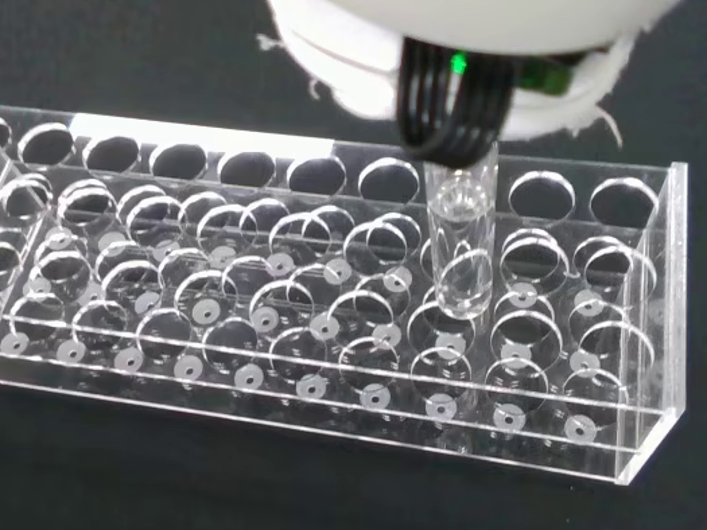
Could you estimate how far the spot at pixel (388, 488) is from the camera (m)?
Around 0.279 meters.
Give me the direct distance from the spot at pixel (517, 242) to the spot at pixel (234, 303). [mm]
Around 108 millimeters.
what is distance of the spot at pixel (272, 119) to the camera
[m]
Around 0.363 meters.
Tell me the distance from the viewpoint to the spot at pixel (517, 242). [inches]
Around 11.9 inches.
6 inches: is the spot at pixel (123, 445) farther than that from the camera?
Yes.
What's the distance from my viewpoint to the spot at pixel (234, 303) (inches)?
Around 12.2 inches.
